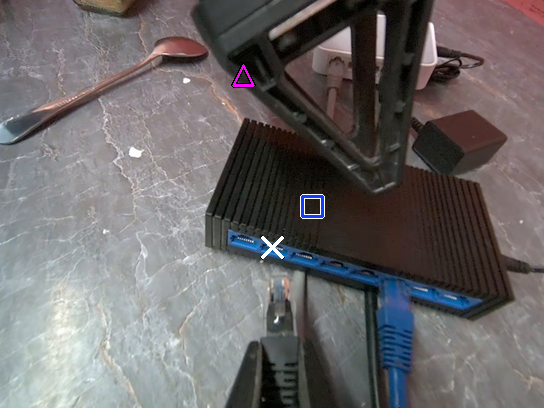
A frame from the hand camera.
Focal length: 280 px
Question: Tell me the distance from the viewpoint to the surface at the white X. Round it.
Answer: 13 cm

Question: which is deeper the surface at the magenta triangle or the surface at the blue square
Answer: the surface at the blue square

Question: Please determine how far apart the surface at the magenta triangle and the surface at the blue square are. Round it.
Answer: 7 cm

